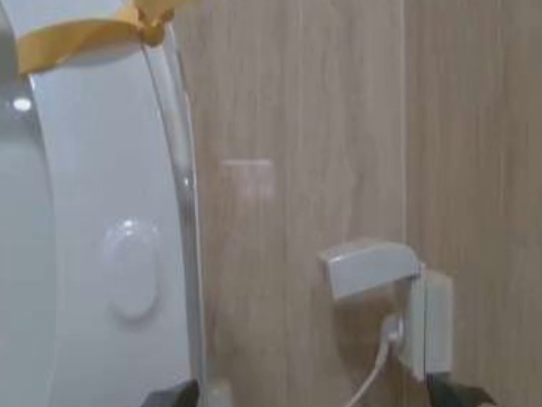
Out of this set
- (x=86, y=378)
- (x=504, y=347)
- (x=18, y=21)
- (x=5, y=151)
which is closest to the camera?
(x=86, y=378)

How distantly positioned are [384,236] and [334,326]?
124 millimetres

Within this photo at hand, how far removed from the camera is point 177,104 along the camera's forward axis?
31.7cm

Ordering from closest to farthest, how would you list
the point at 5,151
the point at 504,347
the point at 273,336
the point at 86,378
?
the point at 86,378
the point at 5,151
the point at 504,347
the point at 273,336

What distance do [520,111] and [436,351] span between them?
227 mm

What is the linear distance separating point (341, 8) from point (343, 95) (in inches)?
3.94

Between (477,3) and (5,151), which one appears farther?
(477,3)

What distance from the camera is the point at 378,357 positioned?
657mm

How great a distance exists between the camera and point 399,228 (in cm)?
70.1

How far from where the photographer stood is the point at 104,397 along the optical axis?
267 mm

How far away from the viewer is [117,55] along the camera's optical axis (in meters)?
0.32

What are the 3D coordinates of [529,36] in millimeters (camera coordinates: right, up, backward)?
(268, 129, -489)

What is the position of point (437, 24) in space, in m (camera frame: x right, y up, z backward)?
(0.245, 0.196, -0.703)

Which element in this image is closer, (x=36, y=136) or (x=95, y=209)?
(x=95, y=209)

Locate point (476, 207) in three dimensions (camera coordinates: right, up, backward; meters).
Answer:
(0.256, -0.004, -0.585)

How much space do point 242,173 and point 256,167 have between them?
0.066 feet

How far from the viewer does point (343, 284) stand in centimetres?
57.1

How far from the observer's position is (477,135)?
0.59 metres

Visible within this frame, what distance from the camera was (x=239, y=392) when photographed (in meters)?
0.67

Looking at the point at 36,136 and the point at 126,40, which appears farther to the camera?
the point at 36,136

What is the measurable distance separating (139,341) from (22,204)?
192 millimetres

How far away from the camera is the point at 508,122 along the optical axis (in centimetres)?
52.0

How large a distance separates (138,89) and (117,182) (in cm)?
4.9
